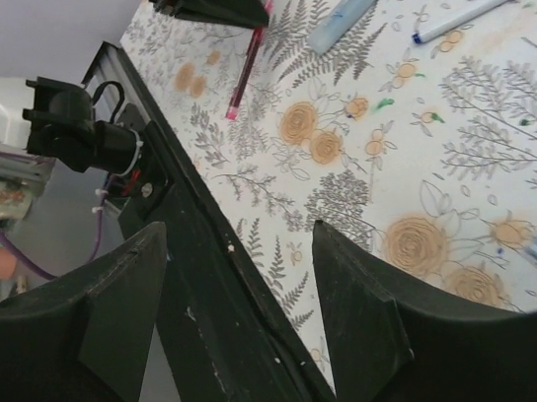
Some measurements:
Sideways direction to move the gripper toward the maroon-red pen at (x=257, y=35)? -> Right.
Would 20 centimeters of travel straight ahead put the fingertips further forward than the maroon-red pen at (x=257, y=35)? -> No.
